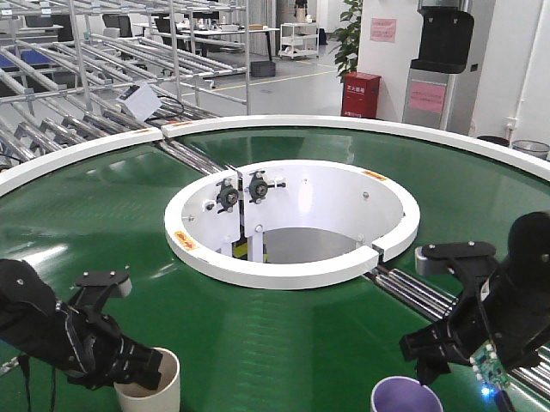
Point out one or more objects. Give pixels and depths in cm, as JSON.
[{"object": "green circular conveyor belt", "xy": [462, 194], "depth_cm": 123.8}, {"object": "white outer conveyor rim", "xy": [13, 175], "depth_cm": 124.1}, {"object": "black water dispenser", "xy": [437, 93], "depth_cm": 332.0}, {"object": "white inner conveyor ring", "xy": [278, 224], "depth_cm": 140.2}, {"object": "white control box", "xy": [140, 102], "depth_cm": 202.3}, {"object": "metal roller rack", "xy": [82, 73], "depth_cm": 226.3}]
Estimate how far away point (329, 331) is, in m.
0.729
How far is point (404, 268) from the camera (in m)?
0.905
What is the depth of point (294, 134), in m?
1.807
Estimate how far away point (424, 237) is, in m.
1.018
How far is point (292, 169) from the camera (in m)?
1.330
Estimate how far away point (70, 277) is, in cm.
87.5
